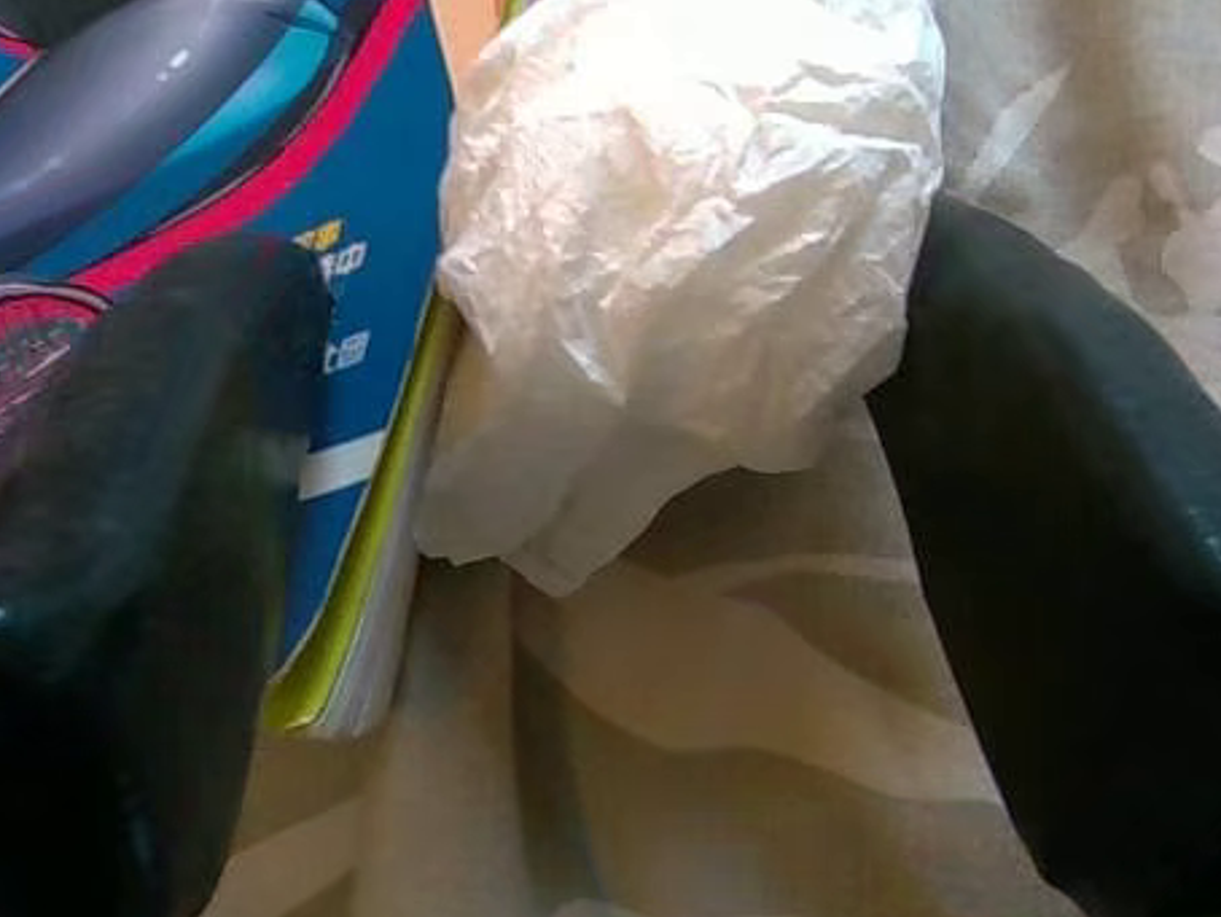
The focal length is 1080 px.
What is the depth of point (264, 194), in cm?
11.5
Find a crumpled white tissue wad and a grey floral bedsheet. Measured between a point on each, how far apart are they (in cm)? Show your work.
Crumpled white tissue wad: pixel (695, 194), depth ~ 7.7 cm
Grey floral bedsheet: pixel (1155, 57), depth ~ 11.3 cm
Offset in the image plane ~ 5.7 cm
Depth offset = 11.3 - 7.7 = 3.6 cm
Distance = sqrt(offset in the image plane**2 + depth offset**2) = sqrt(5.7**2 + 3.6**2) = 6.7 cm
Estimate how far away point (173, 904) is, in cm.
6.6
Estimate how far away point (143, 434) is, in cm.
6.1
